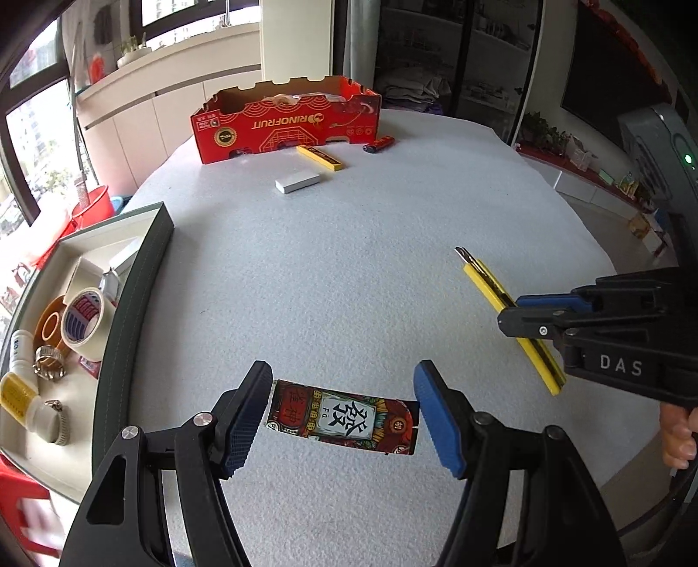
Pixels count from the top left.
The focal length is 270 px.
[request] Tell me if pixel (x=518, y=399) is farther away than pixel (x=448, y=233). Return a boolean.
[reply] false
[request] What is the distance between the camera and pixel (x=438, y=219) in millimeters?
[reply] 271 mm
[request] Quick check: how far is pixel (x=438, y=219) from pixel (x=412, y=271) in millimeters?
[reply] 91 mm
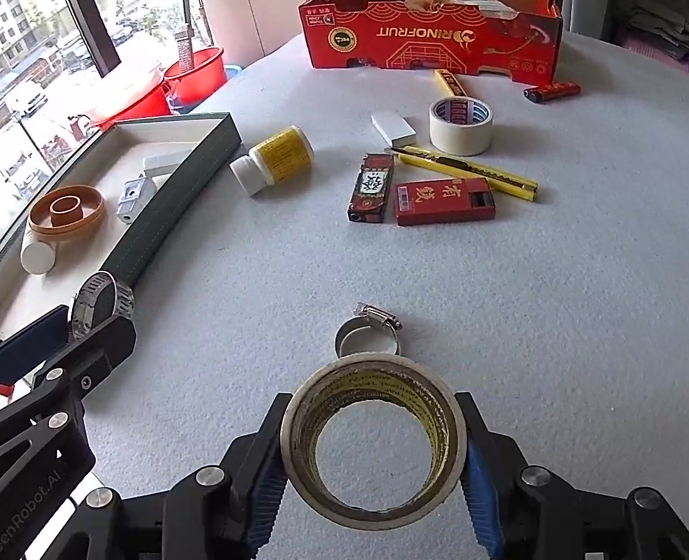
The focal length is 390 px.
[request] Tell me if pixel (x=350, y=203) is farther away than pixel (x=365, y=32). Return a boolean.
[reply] false
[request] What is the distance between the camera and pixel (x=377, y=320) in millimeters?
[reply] 210 mm
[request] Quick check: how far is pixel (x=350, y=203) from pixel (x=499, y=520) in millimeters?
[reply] 230 mm
